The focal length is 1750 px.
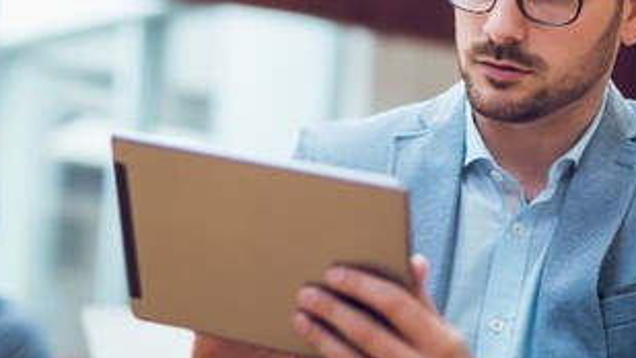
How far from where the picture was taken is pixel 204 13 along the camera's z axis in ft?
23.0

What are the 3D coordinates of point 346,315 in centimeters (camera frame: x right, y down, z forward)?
(2, 10, 134)

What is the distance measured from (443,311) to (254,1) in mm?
4032

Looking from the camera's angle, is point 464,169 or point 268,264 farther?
point 464,169

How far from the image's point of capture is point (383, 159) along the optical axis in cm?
177

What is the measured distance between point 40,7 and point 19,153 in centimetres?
56

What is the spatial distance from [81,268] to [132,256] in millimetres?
5328

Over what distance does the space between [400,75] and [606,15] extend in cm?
551

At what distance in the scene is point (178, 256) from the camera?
143cm

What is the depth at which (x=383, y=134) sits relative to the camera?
1.78m

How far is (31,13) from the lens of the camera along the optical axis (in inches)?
258

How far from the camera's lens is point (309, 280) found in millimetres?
1370

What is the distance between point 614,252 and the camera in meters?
1.64

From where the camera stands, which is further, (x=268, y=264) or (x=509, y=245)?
(x=509, y=245)

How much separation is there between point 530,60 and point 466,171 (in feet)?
0.49

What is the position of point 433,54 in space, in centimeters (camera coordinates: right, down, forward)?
(48, -52, 724)

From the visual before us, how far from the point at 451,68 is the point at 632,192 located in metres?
5.73

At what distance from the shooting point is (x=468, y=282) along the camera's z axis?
5.54 feet

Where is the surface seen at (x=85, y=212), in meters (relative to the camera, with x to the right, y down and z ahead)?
(-0.91, 0.13, 6.79)

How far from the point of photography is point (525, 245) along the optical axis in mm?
1683
